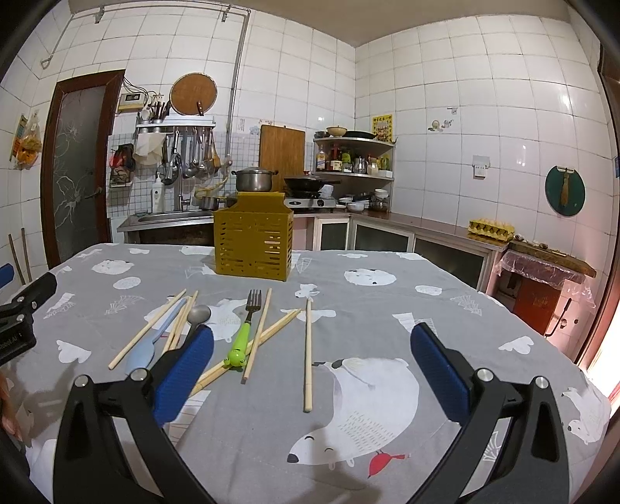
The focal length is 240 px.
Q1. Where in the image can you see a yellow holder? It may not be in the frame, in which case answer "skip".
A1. (254, 242)

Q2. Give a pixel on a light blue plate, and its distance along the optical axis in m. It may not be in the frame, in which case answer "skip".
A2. skip

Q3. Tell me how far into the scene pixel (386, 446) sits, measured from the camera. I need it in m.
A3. 0.136 m

